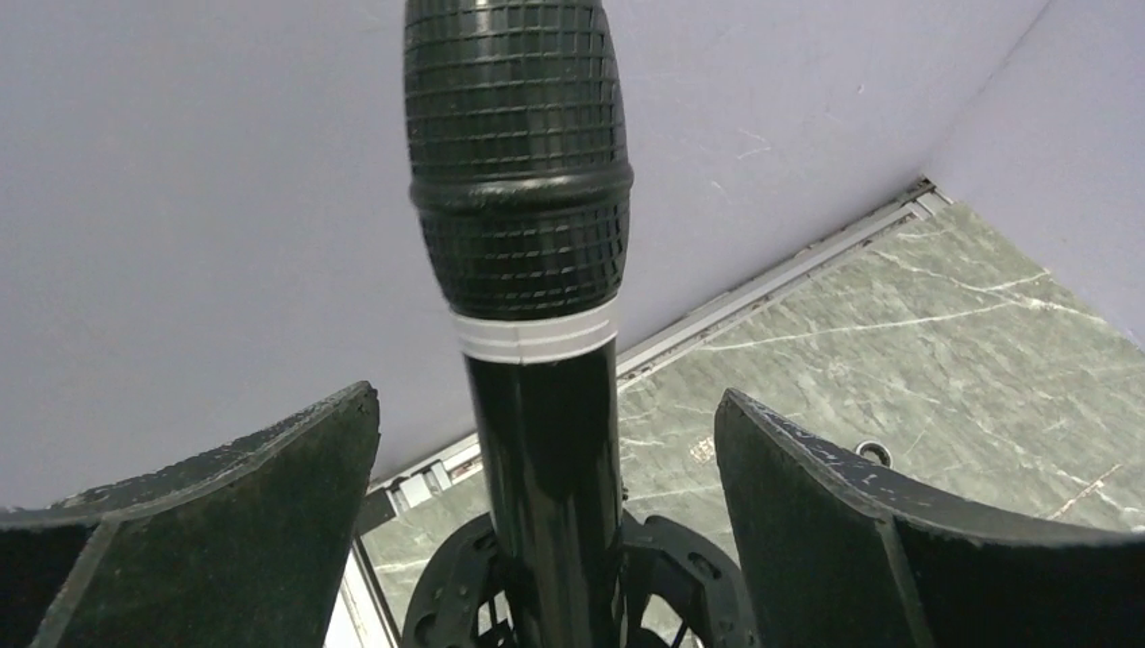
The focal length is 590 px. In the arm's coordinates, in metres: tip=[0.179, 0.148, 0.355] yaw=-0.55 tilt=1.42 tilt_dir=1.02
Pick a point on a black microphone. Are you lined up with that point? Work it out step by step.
Black microphone: pixel (515, 111)
Spot straight below the gripper: (547, 396)
Gap right in the image ~ -0.006 m
Gap up in the image ~ 0.022 m
Image right, in the arm's axes = (cos(yaw), sin(yaw)) = (cos(-0.55), sin(-0.55)) = (0.853, -0.523)
Image up, in the arm's axes = (-sin(yaw), cos(yaw)) = (0.523, 0.853)
Move = gap right * image right + gap up * image up = -0.006 * (0.853, -0.523) + 0.022 * (0.523, 0.853) = (0.006, 0.022) m
Goal = tip + move = (0.179, 0.148) + (0.006, 0.022) = (0.185, 0.170) m
Length of the move = sqrt(0.006**2 + 0.022**2) = 0.023 m
Lined up (within 0.02 m)? 0.023 >= 0.02, so no
